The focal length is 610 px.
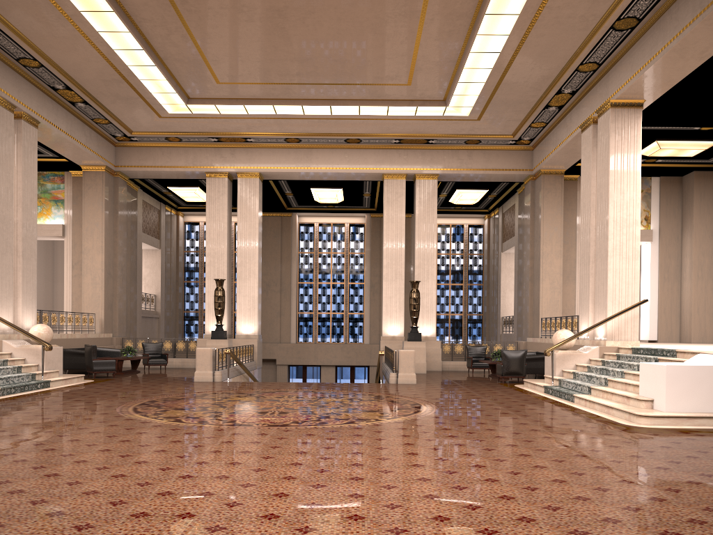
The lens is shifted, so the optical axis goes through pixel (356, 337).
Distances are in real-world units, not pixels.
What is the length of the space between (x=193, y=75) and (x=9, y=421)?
10.1 meters

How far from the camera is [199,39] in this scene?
42.9 feet

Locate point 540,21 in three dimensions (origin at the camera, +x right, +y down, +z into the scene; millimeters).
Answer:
(3585, -6161, 11940)

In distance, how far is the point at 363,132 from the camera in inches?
735

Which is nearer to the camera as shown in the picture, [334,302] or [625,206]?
[625,206]

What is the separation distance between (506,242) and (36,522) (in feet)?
72.6

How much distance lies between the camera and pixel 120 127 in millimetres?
18202

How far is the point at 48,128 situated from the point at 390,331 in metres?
11.2

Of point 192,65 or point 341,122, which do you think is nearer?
point 192,65

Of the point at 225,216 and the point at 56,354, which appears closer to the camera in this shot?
the point at 56,354

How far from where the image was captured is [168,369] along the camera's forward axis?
62.4 feet

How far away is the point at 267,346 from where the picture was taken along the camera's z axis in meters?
26.4

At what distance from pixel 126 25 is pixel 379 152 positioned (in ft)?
30.1

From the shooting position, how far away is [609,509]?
4.34 m

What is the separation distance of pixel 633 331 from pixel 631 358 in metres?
1.62

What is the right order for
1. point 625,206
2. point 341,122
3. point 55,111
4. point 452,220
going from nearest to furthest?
point 625,206 < point 55,111 < point 341,122 < point 452,220

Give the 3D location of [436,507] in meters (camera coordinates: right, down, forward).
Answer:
(0.57, 1.20, 4.35)

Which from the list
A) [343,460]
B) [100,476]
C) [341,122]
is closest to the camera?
[100,476]

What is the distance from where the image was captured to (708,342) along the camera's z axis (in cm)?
1919

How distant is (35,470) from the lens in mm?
5352

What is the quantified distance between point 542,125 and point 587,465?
563 inches

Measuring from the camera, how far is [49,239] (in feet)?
67.7

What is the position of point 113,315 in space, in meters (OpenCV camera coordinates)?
(-7.91, -0.72, 20.00)
